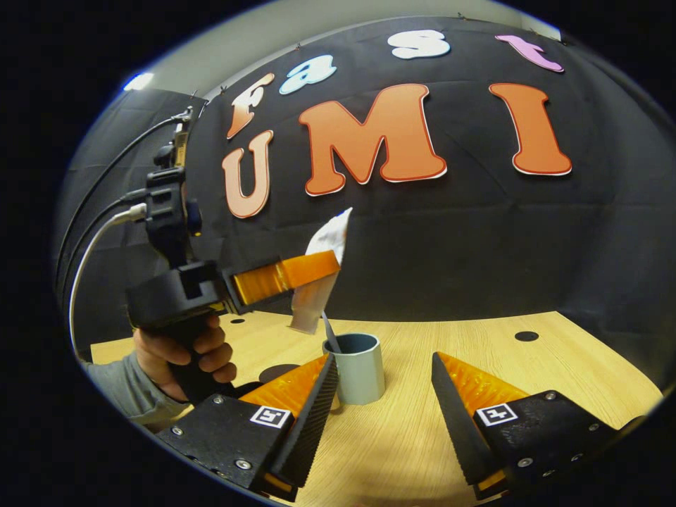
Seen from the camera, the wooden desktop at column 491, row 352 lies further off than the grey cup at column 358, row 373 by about 0.048 m.
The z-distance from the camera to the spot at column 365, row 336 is 0.279 m.
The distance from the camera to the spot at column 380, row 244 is 0.525 m.
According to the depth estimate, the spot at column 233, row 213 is 0.756 m from the camera.
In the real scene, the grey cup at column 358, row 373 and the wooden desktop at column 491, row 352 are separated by 0.236 m, point to point.
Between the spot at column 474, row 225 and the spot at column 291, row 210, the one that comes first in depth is the spot at column 474, row 225.
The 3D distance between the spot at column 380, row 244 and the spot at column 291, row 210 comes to 0.277 m.
